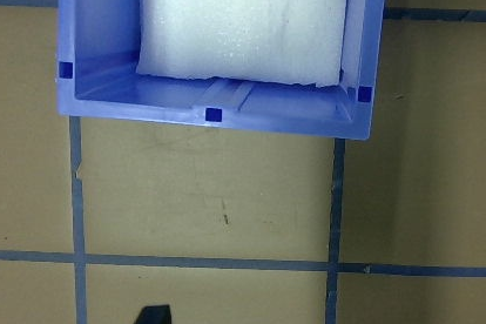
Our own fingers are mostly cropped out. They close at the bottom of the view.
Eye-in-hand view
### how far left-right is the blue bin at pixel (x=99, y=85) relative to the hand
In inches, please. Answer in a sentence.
To line the gripper up with the blue bin at pixel (x=99, y=85), it needs to move 6 in to the left.

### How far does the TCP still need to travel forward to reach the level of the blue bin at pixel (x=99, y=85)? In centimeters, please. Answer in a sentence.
Along the gripper's pointing direction, the blue bin at pixel (x=99, y=85) lies ahead of the fingertips by 23 cm.

